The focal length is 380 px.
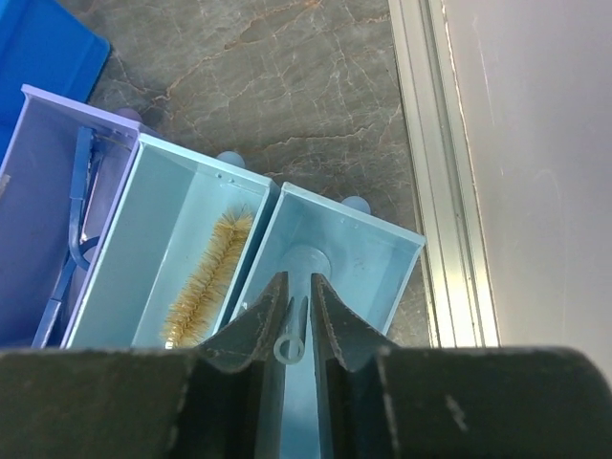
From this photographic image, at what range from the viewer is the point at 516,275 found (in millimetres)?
228

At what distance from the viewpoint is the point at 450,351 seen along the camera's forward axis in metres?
0.034

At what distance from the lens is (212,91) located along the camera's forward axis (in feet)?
0.883

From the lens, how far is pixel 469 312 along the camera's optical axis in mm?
258

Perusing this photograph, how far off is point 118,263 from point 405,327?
0.183 m

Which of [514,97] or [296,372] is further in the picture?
[296,372]

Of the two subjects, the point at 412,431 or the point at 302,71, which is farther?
the point at 302,71

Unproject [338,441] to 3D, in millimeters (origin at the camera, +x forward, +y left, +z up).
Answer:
(67, -6, -38)

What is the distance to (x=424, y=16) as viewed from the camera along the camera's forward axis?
27.0 centimetres

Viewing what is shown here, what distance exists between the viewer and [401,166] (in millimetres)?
253

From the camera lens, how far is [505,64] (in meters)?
0.213

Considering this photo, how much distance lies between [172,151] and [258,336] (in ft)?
0.438

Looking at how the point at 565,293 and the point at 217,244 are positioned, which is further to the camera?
the point at 217,244

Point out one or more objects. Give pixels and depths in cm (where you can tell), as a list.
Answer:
- tan brush (206, 277): 23.1 cm
- metal rail (421, 143): 26.5 cm
- blue-framed safety glasses (72, 239)

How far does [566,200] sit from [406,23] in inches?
6.63

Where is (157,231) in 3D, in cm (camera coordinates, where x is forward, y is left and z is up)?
(24.2, 9.5, -0.1)

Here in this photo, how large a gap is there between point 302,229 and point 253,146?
0.068 metres

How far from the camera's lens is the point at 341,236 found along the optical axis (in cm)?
25.2
